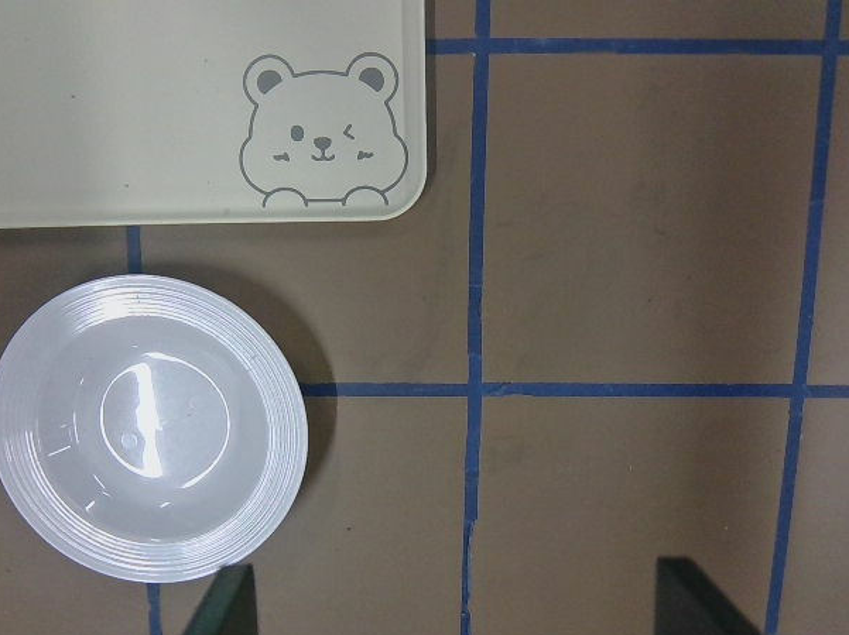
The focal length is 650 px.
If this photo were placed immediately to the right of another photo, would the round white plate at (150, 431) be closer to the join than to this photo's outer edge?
yes

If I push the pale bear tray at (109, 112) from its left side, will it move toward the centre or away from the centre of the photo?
toward the centre

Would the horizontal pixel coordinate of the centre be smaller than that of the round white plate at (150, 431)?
no

